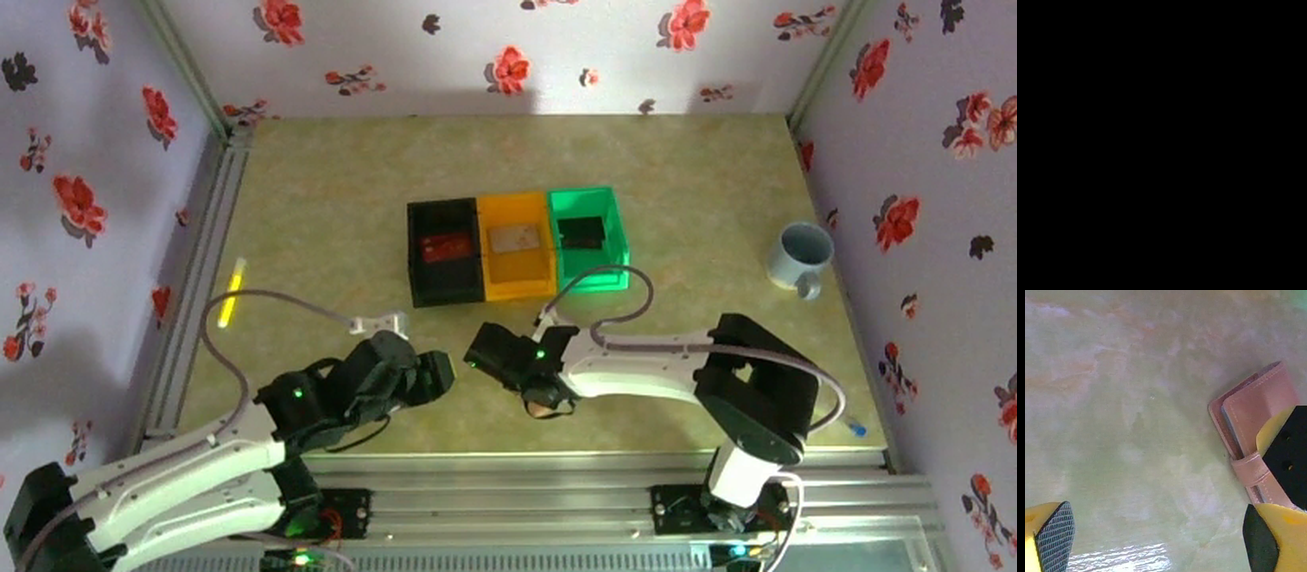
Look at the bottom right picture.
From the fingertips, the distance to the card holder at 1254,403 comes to 165 mm.
